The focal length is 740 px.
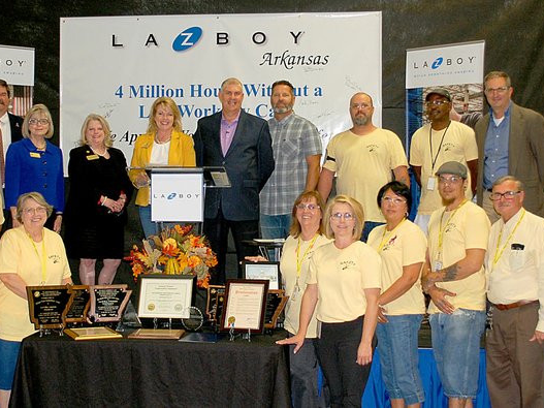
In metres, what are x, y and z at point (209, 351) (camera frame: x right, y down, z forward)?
(-0.33, 0.77, 3.85)

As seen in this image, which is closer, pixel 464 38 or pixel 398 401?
pixel 398 401

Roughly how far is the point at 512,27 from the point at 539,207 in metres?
1.85

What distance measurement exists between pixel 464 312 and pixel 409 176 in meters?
1.99

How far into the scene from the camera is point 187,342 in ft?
12.8

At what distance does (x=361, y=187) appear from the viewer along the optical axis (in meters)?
5.49

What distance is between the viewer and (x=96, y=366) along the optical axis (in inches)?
153

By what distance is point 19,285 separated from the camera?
4.14m

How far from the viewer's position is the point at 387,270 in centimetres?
422

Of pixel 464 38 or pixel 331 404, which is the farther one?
pixel 464 38

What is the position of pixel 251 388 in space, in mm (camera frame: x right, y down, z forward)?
(-107, 955, 3821)

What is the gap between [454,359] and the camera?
420 cm

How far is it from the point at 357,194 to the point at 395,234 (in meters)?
1.30

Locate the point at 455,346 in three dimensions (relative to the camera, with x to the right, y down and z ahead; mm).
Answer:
(1031, 800, 4197)

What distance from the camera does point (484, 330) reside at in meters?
4.39

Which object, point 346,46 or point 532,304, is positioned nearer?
point 532,304

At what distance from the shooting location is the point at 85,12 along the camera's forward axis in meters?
6.64

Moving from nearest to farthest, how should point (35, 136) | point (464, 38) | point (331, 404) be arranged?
point (331, 404)
point (35, 136)
point (464, 38)

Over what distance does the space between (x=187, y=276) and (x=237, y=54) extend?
3036mm

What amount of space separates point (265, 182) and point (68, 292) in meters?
2.03

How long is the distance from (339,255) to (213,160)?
74.8 inches

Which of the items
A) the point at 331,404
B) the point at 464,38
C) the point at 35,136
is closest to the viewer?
the point at 331,404

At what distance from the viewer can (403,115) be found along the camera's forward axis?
6575 millimetres
